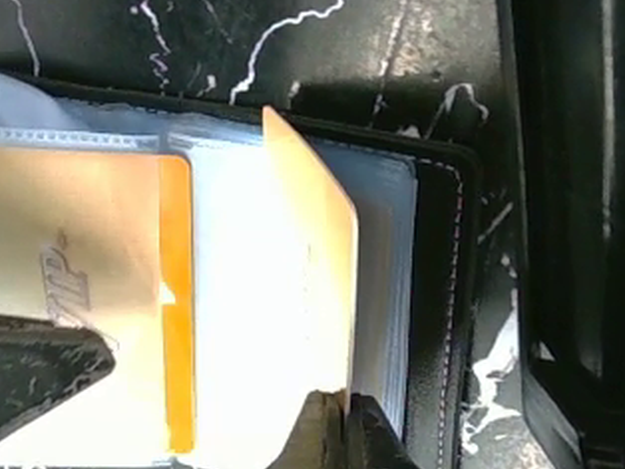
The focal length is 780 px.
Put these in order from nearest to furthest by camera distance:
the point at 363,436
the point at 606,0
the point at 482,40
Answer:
the point at 606,0, the point at 363,436, the point at 482,40

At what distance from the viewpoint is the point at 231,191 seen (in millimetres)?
173

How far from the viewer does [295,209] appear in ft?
0.529

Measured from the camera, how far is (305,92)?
158mm

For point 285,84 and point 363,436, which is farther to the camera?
point 285,84

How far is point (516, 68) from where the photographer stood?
0.326 ft

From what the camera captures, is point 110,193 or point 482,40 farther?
point 110,193

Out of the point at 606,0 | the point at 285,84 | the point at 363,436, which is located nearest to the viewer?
the point at 606,0

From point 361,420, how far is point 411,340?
48 mm

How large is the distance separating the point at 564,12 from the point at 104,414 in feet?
0.499

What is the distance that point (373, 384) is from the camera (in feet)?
0.583

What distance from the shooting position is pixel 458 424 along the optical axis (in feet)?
0.573

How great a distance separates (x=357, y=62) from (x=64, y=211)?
0.237 ft

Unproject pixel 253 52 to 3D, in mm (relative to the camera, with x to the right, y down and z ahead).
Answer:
(-11, -36, 161)

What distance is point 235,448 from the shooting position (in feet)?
0.667

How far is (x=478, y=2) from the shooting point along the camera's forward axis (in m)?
0.133

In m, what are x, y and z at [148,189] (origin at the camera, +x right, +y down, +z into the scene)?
(-0.035, -0.009, 0.173)

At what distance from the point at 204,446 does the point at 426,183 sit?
0.332ft

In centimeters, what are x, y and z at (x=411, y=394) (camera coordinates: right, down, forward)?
(2.3, 3.7, 17.6)

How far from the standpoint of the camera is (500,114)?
0.139 metres

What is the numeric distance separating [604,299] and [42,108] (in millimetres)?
137
